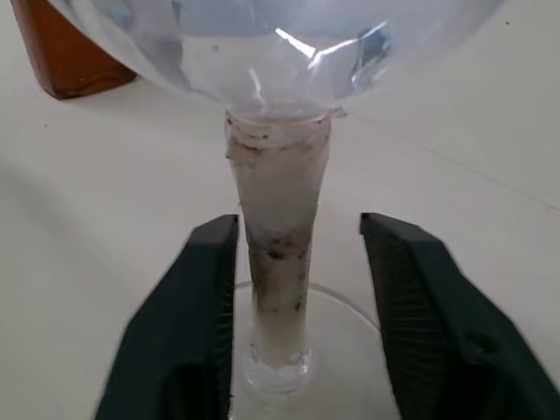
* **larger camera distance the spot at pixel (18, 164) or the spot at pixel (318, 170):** The spot at pixel (18, 164)
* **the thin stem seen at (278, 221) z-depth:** 0.08 m
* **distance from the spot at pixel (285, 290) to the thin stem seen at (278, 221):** 0.02 m
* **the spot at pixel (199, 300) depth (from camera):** 0.07 m
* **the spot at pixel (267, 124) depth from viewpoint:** 0.07 m
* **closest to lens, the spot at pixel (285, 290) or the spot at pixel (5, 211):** The spot at pixel (285, 290)
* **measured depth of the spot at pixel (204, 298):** 0.07 m
